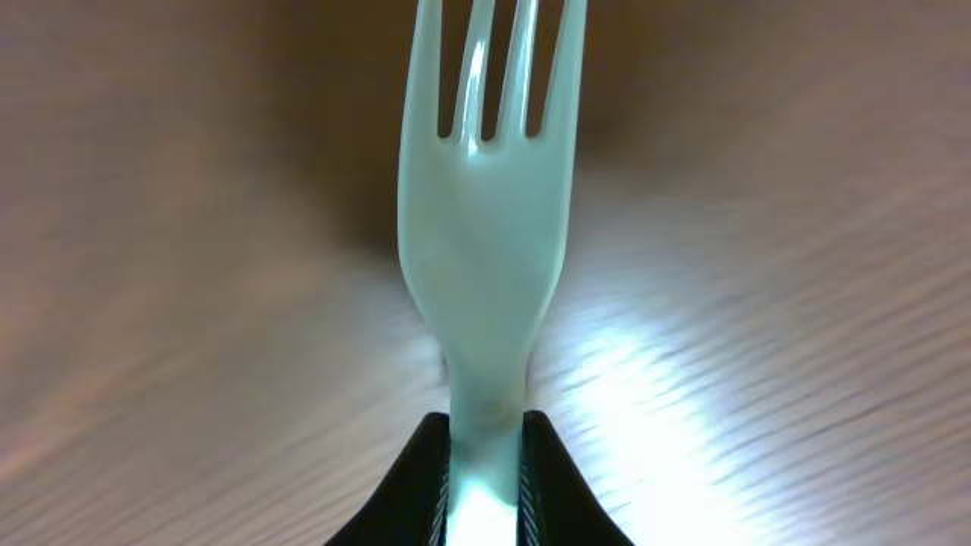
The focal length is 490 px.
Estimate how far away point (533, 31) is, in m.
0.076
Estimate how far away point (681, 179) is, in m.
0.083
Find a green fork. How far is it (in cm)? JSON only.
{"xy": [483, 190], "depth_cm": 8.6}
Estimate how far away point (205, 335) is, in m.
0.106
